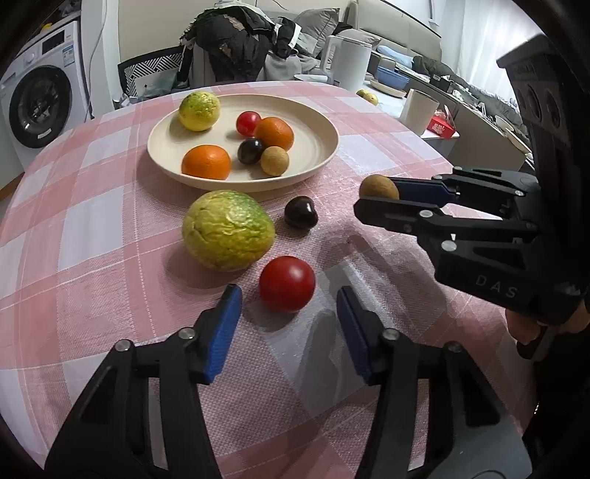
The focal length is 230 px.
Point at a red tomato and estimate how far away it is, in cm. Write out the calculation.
Pixel: (287, 284)
Opposite edges: (287, 255), (287, 313)
Apparent size = 313 - 255 = 58 px
True size ≈ 3.1 cm
Depth = focal length × true size / apparent size = 230 × 3.1 / 58 = 12.3 cm
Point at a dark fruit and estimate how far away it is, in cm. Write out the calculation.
Pixel: (301, 212)
Opposite edges: (284, 212), (317, 212)
Apparent size = 317 - 284 = 33 px
True size ≈ 2.3 cm
Depth = focal length × true size / apparent size = 230 × 2.3 / 33 = 16.0 cm
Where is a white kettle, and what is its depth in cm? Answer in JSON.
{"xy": [347, 61], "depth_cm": 63.3}
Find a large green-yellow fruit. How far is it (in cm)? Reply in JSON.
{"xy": [229, 230], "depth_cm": 11.0}
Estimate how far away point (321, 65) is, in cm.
67.1
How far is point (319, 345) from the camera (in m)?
0.119
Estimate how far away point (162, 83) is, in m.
1.206
